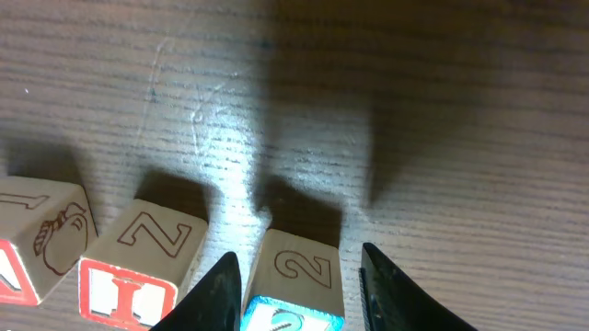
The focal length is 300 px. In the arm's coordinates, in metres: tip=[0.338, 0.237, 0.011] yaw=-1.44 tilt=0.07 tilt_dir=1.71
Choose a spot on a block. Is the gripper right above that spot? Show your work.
Block: pixel (48, 230)
Spot straight below the gripper: (290, 273)
Error right in the image ≈ -0.078 m
Error up in the image ≈ 0.012 m
Image right, in the arm's axes = (cos(yaw), sin(yaw)) = (cos(-1.44), sin(-1.44)) = (0.130, -0.991)
Image up, in the arm's axes = (-sin(yaw), cos(yaw)) = (0.991, 0.130)
Move = error right · image right + error up · image up = -0.078 · (0.130, -0.991) + 0.012 · (0.991, 0.130) = (0.002, 0.079) m
New position = tip + move = (0.338, 0.237) + (0.002, 0.079) = (0.340, 0.316) m
Length of the move = √(0.002² + 0.079²) = 0.079 m
Lined up (within 0.02 m)? 0.079 ≥ 0.02, so no
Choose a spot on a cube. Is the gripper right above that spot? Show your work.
Cube: pixel (135, 262)
Spot straight below the gripper: (290, 273)
Error right in the image ≈ -0.045 m
Error up in the image ≈ 0.007 m
Image right, in the arm's axes = (cos(yaw), sin(yaw)) = (cos(-1.44), sin(-1.44)) = (0.130, -0.991)
Image up, in the arm's axes = (-sin(yaw), cos(yaw)) = (0.991, 0.130)
Move = error right · image right + error up · image up = -0.045 · (0.130, -0.991) + 0.007 · (0.991, 0.130) = (0.001, 0.046) m
New position = tip + move = (0.338, 0.237) + (0.001, 0.046) = (0.339, 0.283) m
Length of the move = √(0.001² + 0.046²) = 0.046 m
Lined up (within 0.02 m)? 0.046 ≥ 0.02, so no
